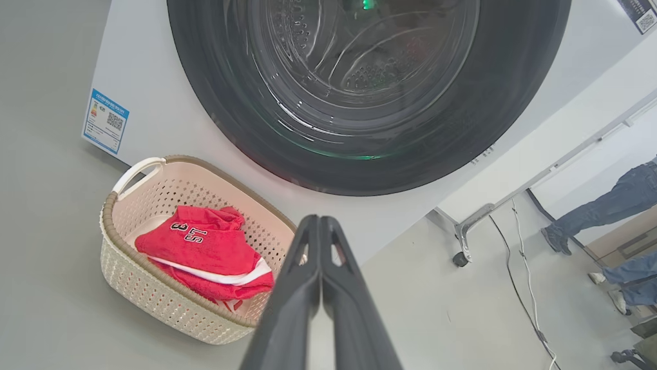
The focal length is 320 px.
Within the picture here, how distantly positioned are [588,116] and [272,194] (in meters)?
1.097

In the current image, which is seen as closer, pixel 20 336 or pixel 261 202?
pixel 20 336

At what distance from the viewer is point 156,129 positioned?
51.2cm

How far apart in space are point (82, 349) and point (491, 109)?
59.1cm

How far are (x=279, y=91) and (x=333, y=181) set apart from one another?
15.7 cm

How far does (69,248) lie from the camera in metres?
0.396

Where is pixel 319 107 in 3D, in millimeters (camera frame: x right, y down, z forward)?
(-12, -118, 479)

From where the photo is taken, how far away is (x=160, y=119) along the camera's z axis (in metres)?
0.504

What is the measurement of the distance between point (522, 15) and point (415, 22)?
0.416 feet

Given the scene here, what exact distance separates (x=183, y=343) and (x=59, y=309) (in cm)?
16.3

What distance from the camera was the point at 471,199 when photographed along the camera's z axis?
1.239 metres

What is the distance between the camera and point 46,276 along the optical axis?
361 mm

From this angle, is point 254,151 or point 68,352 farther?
point 254,151

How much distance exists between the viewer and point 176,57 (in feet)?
1.483

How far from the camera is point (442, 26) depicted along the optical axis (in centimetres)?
42.0

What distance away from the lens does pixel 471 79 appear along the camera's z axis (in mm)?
413

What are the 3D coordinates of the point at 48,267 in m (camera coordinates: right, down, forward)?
(-0.353, 0.104, 0.367)

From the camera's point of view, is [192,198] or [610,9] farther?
[192,198]

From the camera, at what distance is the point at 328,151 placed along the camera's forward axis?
18.63 inches

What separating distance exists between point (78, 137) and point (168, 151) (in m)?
0.175

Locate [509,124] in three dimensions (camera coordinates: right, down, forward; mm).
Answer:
(238, -80, 417)
